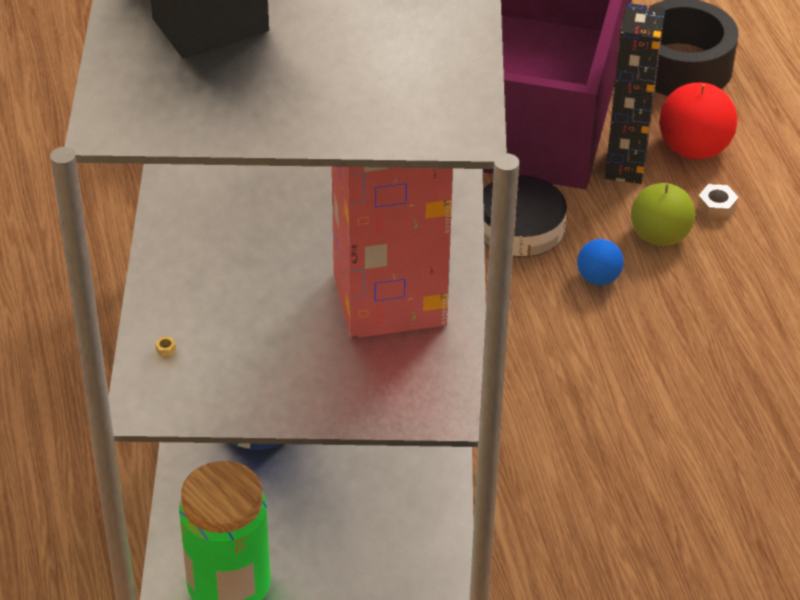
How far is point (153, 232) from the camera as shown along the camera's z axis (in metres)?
1.562

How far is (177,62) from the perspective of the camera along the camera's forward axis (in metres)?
1.298

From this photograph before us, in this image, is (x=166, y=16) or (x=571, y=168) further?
(x=571, y=168)

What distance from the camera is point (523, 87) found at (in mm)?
1924

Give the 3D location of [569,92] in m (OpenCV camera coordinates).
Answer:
(0.159, -0.194, 1.915)

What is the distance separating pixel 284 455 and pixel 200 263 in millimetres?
265

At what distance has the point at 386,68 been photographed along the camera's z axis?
129.6 cm

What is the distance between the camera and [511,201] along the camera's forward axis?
1249mm

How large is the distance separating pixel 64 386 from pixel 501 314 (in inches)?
24.06

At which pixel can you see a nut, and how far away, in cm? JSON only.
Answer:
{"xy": [165, 342], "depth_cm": 147.6}

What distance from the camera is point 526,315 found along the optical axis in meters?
1.873

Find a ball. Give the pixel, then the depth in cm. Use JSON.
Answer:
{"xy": [600, 262], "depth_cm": 187.1}

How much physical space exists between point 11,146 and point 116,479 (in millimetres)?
676

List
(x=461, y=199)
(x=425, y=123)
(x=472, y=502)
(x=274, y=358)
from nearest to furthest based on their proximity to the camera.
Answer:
(x=425, y=123) → (x=274, y=358) → (x=461, y=199) → (x=472, y=502)

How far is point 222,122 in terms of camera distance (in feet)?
4.125

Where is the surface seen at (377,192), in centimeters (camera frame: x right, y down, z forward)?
(-1.5, -7.3, 138.8)

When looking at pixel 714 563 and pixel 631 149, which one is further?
pixel 631 149

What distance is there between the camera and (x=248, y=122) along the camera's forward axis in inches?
49.51

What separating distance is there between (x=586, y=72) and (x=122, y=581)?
2.767 ft
